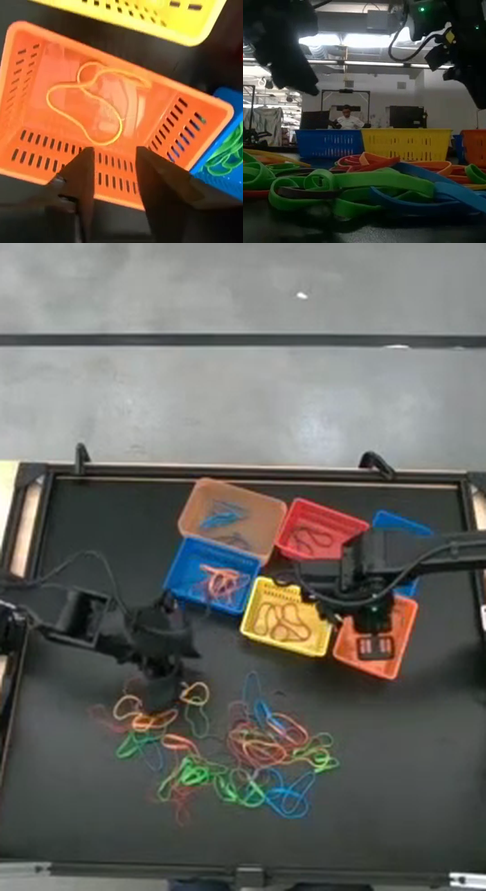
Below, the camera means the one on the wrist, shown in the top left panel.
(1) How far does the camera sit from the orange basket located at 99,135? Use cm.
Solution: 21.5
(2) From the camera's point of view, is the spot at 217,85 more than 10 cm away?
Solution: Yes
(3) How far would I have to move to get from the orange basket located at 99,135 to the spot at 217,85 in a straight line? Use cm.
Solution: 11.9
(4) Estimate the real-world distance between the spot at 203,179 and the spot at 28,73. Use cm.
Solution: 20.6
